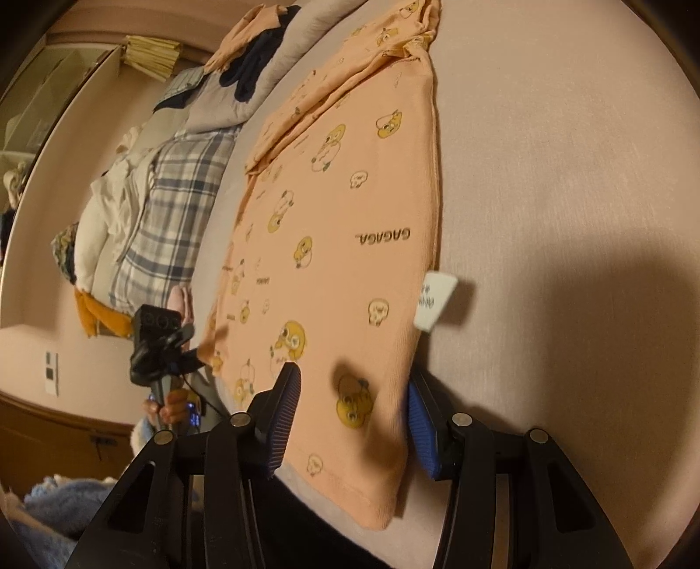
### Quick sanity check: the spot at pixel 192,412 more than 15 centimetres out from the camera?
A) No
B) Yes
B

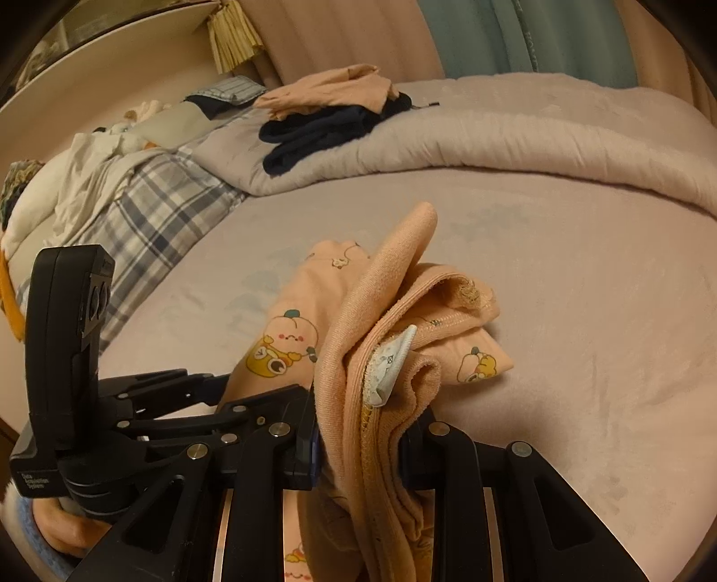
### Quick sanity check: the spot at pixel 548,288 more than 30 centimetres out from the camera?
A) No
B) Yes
A

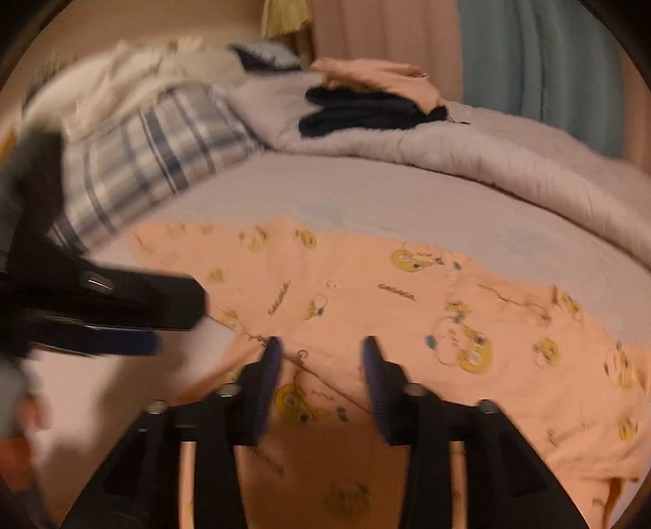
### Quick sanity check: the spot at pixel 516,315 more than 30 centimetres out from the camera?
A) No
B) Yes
A

